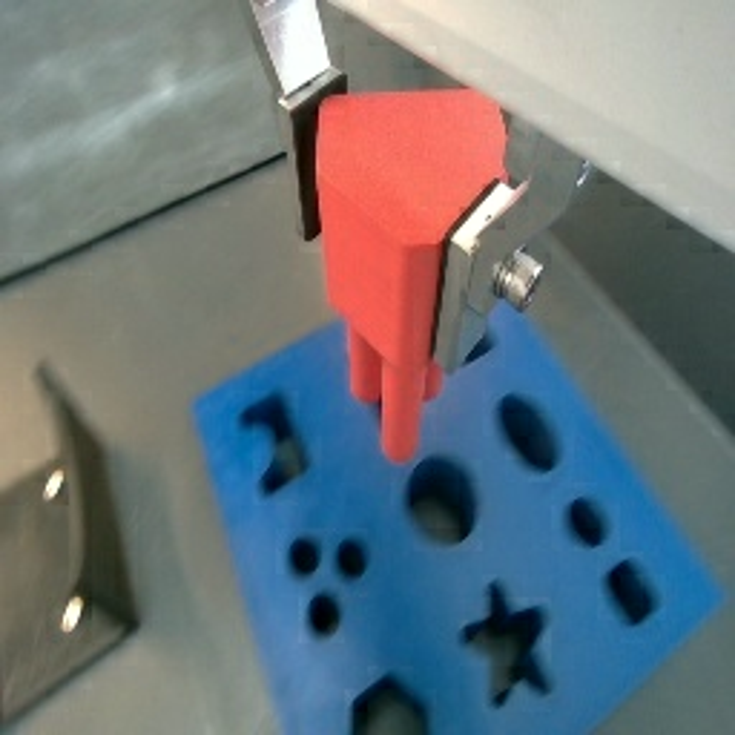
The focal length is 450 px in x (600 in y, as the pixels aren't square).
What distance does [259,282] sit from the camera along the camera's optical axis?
0.407m

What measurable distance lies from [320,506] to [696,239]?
296 millimetres

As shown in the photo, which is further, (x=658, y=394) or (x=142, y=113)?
(x=142, y=113)

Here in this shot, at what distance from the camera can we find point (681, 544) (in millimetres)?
248

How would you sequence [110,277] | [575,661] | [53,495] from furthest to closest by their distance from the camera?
[110,277], [53,495], [575,661]

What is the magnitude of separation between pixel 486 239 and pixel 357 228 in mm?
35

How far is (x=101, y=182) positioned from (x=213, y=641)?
0.342 metres

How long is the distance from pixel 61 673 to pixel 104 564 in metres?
0.057

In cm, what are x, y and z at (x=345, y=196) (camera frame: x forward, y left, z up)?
(11.9, 0.4, 3.4)

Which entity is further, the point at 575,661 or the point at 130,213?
the point at 130,213

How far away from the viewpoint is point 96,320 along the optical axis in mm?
391

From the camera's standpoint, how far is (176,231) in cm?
43.9

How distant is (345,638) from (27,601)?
21.0cm

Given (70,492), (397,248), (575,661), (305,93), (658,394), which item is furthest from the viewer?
(658,394)

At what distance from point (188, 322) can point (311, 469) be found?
0.600ft

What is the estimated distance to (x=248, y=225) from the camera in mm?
441

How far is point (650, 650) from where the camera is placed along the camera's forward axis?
224mm

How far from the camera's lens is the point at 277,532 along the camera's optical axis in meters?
0.254

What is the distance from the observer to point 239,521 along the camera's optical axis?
0.846ft

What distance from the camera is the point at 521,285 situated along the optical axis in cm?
10.8

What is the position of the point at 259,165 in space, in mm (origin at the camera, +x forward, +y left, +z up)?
(479, 107, 163)

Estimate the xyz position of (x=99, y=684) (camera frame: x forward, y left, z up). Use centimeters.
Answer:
(26.6, 15.6, -14.3)

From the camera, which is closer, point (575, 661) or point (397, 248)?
point (397, 248)
